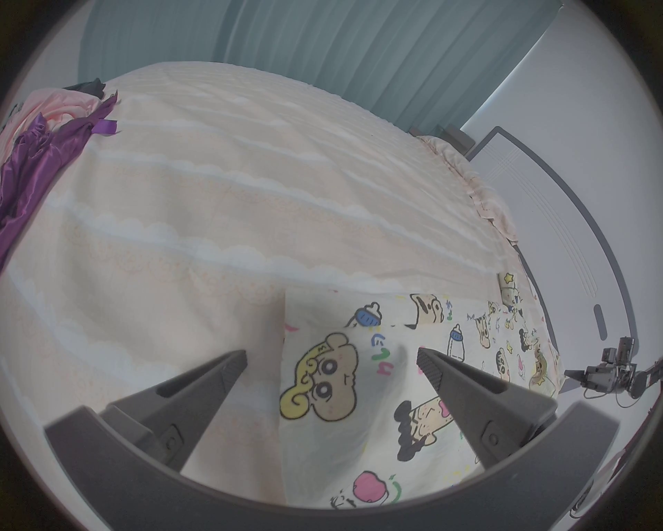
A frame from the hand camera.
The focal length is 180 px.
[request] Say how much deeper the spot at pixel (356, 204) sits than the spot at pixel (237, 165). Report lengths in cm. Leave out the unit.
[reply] 4.1
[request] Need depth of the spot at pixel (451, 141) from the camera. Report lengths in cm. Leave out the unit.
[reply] 100.6
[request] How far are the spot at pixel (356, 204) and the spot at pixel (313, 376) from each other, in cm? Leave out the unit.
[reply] 16.1
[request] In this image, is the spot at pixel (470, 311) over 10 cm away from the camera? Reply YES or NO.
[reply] YES
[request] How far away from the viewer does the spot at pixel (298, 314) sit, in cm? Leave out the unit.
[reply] 9.8
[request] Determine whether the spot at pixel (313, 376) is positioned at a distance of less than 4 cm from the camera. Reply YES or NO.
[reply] NO
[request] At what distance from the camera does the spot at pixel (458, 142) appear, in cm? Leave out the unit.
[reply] 96.0
